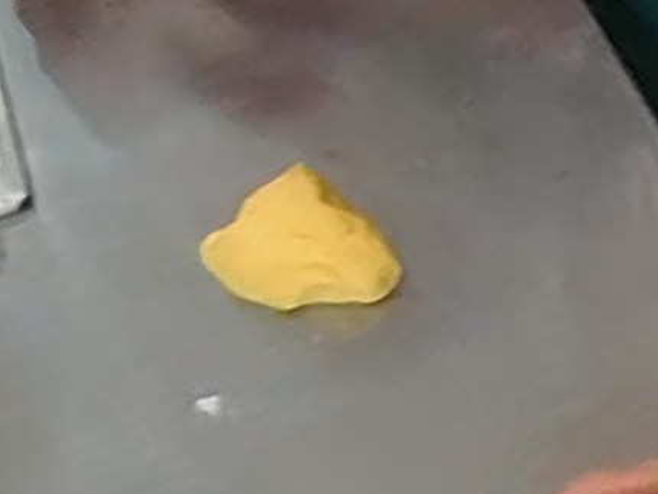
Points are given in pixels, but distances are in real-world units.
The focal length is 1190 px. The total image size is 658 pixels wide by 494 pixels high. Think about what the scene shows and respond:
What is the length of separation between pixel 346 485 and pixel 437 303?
3.06 inches

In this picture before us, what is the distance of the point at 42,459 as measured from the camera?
0.429 meters

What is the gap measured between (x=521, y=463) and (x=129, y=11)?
27.3cm

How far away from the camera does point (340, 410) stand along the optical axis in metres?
0.429

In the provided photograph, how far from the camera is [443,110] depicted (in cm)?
49.8

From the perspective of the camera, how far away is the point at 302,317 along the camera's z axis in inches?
17.60

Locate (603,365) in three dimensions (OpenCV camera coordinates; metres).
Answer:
(0.097, 0.042, 0.426)

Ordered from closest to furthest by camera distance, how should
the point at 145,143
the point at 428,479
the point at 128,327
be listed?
the point at 428,479 < the point at 128,327 < the point at 145,143

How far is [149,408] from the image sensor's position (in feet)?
1.429

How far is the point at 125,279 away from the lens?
47.0 cm

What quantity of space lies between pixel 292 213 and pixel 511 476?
12.2 cm

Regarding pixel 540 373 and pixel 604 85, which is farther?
pixel 604 85

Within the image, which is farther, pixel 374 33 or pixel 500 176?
pixel 374 33

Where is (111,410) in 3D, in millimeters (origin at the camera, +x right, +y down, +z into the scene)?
(-78, 58, 437)

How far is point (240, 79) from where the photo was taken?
519 millimetres

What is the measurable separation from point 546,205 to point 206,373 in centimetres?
14.7

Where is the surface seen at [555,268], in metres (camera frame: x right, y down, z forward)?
(0.086, 0.008, 0.452)

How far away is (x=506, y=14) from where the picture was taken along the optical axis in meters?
0.517

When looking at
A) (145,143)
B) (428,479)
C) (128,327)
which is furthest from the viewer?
(145,143)

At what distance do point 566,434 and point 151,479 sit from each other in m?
0.143

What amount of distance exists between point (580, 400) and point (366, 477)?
7.9 cm

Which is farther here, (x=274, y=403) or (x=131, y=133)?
(x=131, y=133)

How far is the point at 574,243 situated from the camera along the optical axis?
0.459m
